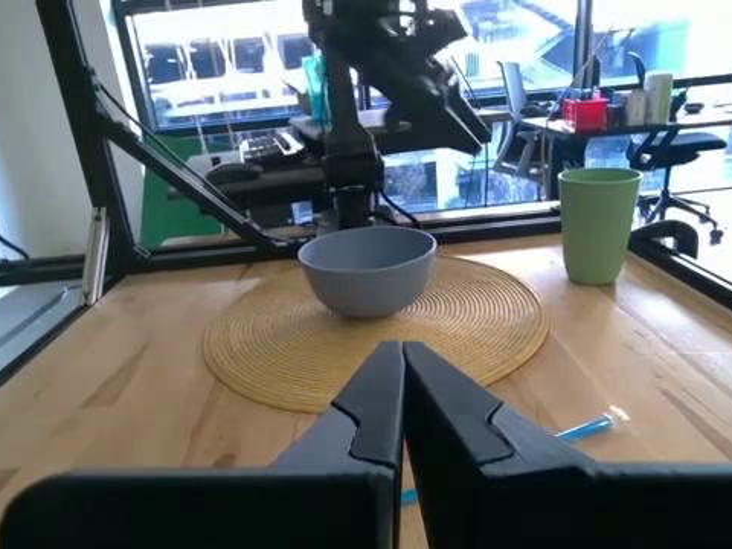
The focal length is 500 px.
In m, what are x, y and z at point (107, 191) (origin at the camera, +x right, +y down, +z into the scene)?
(-0.369, -0.119, 0.699)

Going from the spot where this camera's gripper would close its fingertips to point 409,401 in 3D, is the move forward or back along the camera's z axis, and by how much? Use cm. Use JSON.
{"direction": "back", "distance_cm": 2.2}

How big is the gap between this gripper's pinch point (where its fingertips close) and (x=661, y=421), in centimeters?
32.2

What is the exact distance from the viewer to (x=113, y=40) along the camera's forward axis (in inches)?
122.82

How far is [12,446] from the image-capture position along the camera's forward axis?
0.378 m

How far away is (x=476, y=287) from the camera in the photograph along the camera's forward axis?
58.2 centimetres

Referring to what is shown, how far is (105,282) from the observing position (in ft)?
2.332

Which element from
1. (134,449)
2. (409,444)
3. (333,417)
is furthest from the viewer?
(134,449)

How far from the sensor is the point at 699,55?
3.400 metres

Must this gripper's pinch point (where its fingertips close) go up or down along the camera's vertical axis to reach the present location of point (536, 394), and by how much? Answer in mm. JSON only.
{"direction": "down", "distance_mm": 75}

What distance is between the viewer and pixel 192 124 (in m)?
3.365

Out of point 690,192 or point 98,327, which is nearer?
point 98,327

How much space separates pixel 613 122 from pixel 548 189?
1.806 feet

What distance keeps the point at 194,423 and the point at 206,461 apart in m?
0.051

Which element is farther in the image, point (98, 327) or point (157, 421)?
point (98, 327)

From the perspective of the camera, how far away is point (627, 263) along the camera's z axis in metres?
0.626

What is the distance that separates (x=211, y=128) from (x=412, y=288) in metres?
3.257

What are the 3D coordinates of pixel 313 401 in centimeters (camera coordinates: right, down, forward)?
(-4.2, 10.2, 39.7)

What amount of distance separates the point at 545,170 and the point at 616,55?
4.242ft

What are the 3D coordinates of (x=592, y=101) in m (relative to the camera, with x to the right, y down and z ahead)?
(1.031, -0.789, 2.260)

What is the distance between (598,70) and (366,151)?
11.071 ft

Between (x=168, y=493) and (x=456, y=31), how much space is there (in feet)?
1.769

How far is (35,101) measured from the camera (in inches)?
113.04

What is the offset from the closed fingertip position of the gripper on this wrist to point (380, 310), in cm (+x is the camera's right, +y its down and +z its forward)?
(0.5, 1.6, 38.0)

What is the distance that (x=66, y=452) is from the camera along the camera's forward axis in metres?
0.367

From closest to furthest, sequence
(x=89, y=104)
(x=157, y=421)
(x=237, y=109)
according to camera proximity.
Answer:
1. (x=157, y=421)
2. (x=89, y=104)
3. (x=237, y=109)

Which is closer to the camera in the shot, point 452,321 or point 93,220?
point 452,321
